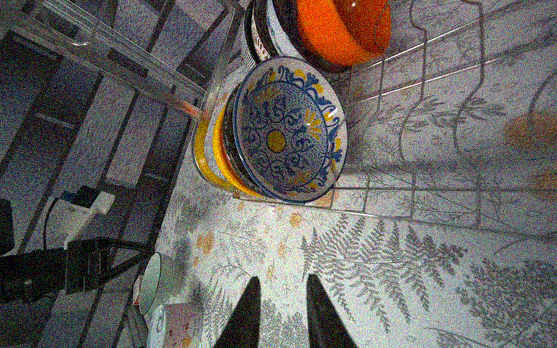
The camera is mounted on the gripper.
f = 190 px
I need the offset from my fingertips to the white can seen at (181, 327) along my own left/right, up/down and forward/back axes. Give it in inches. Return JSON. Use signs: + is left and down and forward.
{"left_in": 6.6, "down_in": 10.4, "forward_in": 4.7}
